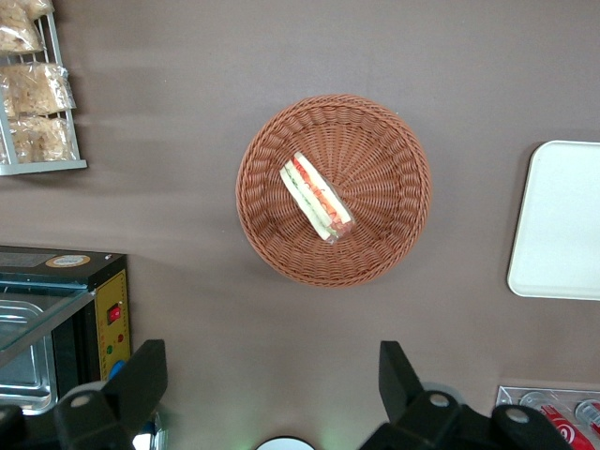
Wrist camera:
Where would you grab the tray seen at (555, 262), its right or left side, to pull it in toward the middle of the image?
Options: left | right
Answer: left
To push the tray seen at (555, 262) off the nearer of the photo's left and right edges, which side of it do I poke, right or left?
Options: right | left
Answer: left
